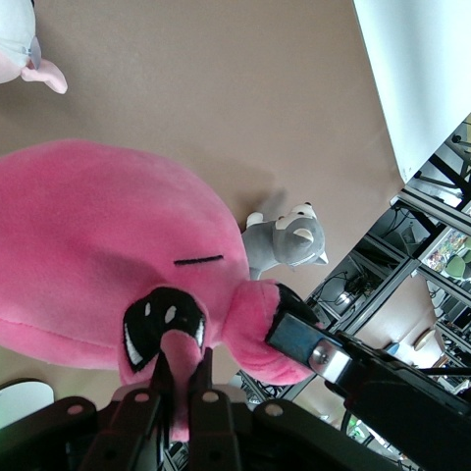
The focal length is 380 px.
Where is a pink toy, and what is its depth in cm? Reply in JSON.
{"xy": [84, 254], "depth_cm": 19.5}
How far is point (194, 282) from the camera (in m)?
0.211
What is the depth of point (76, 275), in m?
0.192
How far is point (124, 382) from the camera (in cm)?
16.0
